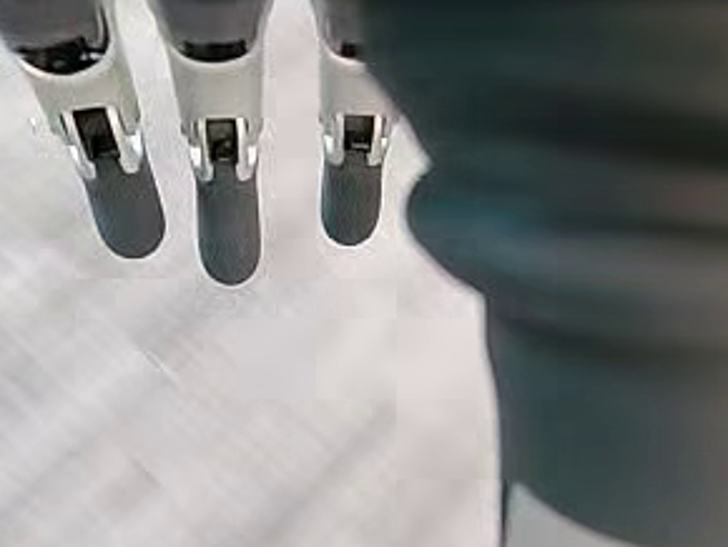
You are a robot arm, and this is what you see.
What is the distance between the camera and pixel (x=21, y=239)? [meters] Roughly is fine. 0.52 m from the camera.
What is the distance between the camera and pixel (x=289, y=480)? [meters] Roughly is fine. 0.60 m from the camera.
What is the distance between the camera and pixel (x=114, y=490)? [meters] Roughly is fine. 0.51 m from the camera.
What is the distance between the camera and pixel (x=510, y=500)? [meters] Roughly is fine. 0.06 m from the camera.
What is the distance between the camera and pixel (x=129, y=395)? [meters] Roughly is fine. 0.54 m from the camera.
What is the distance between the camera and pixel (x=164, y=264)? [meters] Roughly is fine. 0.58 m from the camera.
